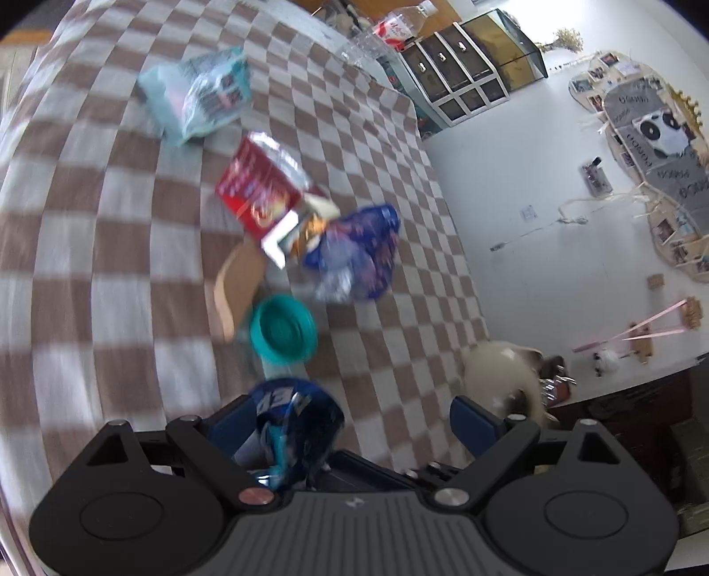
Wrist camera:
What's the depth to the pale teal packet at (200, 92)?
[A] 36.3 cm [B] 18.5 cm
[B] 18.5 cm
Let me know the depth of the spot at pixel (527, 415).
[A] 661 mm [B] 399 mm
[B] 399 mm
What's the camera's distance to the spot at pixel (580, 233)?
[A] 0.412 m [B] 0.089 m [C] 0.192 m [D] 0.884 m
[D] 0.884 m
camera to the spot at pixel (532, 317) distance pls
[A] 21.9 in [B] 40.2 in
[B] 40.2 in
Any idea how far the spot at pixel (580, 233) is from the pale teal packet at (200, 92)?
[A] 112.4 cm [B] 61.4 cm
[A] 112.4 cm
